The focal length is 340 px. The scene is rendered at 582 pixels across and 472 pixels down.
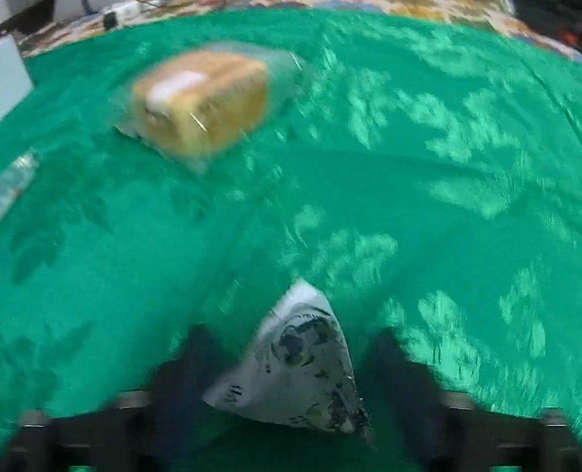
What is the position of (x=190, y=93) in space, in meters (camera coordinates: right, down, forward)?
(-0.057, -0.081, 0.178)

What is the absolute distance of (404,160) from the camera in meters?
0.20

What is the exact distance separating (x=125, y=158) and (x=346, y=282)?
176 millimetres

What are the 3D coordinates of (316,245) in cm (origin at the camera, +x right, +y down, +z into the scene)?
(1.2, 0.5, 16.1)

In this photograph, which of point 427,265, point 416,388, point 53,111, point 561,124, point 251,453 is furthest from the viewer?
point 53,111

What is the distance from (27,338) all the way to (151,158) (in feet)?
0.46

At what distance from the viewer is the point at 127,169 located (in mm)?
212

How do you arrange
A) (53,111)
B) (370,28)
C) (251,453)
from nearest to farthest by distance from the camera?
(251,453) → (53,111) → (370,28)

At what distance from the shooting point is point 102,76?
342 millimetres

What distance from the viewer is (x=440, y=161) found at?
19.5cm

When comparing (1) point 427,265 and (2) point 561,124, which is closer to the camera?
(1) point 427,265

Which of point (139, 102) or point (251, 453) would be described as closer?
point (251, 453)

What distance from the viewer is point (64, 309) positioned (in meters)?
0.15

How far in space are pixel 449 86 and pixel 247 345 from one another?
0.872 ft

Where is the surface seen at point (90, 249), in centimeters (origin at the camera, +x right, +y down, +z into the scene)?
(-11.3, 0.7, 17.1)

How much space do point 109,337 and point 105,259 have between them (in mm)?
47

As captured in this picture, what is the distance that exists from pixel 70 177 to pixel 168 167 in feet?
0.28

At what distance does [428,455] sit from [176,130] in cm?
19.2

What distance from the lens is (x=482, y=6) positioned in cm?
78.2

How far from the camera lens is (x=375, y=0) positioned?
741mm

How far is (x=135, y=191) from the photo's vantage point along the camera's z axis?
19.7 centimetres

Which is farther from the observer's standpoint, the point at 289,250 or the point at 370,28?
the point at 370,28

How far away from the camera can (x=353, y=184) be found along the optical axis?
0.18m
